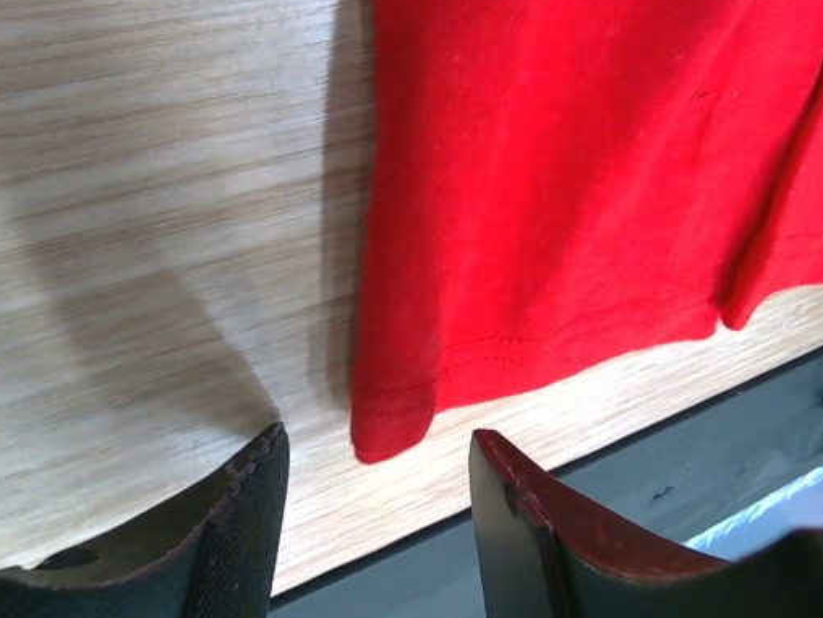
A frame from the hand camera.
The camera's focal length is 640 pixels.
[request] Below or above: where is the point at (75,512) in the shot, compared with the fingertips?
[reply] In the shot, the point at (75,512) is below the fingertips.
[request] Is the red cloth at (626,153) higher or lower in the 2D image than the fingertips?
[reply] In the 2D image, the red cloth at (626,153) appears higher than the fingertips.
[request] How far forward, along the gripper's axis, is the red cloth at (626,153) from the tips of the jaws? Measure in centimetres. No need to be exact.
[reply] That'd be 4 centimetres.
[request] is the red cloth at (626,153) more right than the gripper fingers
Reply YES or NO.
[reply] YES
